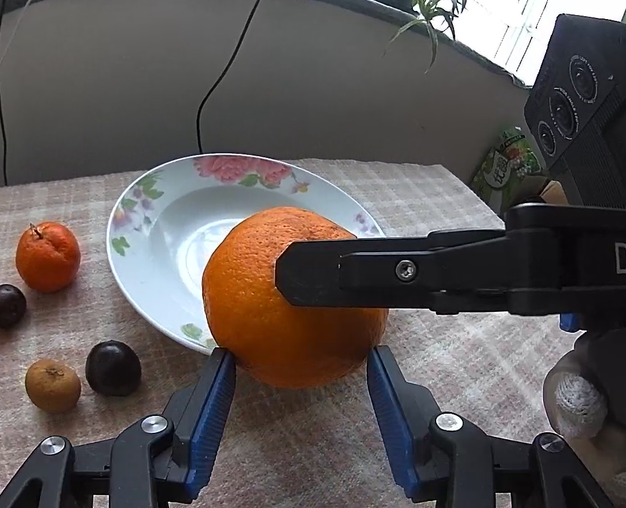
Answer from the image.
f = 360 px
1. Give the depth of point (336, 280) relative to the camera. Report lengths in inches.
about 3.7 inches
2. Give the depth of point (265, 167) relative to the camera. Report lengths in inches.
about 10.9 inches
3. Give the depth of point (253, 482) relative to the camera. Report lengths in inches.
about 5.2 inches
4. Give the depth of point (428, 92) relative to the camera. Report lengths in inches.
about 22.2 inches
